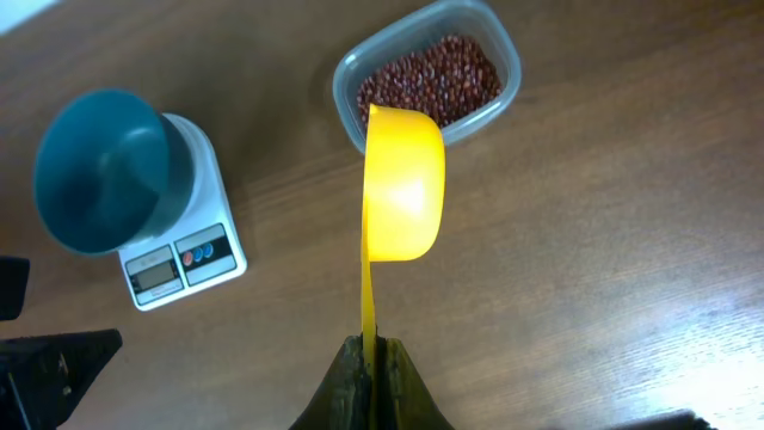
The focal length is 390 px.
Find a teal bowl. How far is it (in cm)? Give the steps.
Location: (115, 166)
Edge pixels: (35, 194), (185, 144)
Size in pixels = sqrt((185 - 35)^2 + (194 - 144)^2) = 158 px
Real size ≈ 16.9 cm
Distance = focal length * real size / size in pixels = 390 * 16.9 / 158 = 41.7 cm
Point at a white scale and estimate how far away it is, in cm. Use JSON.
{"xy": [179, 263], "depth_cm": 44.9}
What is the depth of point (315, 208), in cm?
43.5
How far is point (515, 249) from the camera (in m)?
0.380
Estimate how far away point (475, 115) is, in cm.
32.5
